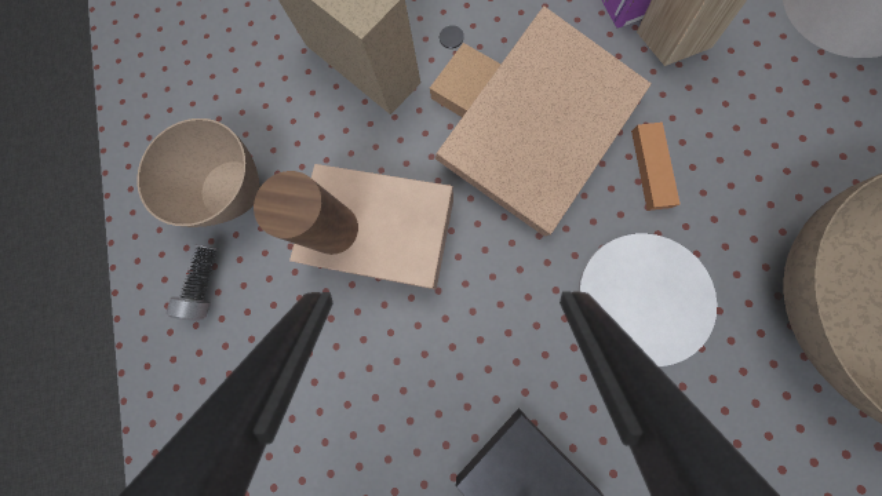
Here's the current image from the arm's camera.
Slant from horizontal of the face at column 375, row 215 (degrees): 0°
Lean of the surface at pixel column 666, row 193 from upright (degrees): 90°
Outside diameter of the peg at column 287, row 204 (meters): 0.036 m
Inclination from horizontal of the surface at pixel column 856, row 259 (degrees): 0°
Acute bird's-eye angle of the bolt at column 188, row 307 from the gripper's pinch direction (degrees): 79°
